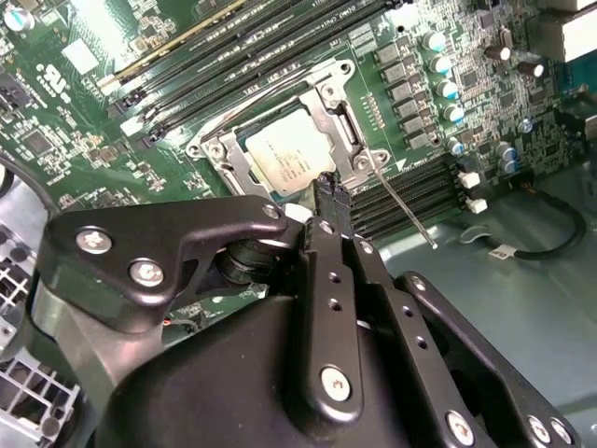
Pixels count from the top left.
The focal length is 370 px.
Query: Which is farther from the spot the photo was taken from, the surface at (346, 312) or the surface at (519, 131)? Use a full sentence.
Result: In terms of distance to the camera, between the surface at (346, 312) and the surface at (519, 131) the larger belongs to the surface at (519, 131).
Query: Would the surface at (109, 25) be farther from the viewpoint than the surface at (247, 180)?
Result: no
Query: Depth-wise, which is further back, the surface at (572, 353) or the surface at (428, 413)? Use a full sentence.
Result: Depth comparison of the surface at (572, 353) and the surface at (428, 413): the farther is the surface at (572, 353).
